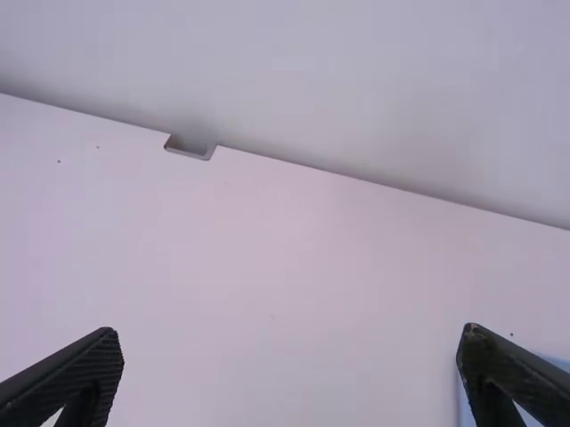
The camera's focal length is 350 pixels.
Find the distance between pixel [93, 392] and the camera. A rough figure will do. Roughly 84 mm from the viewpoint.
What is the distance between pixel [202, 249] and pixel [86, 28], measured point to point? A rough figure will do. About 295 mm.
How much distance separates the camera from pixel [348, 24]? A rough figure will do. 335 mm, roughly.
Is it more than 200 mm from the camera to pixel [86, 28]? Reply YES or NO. YES
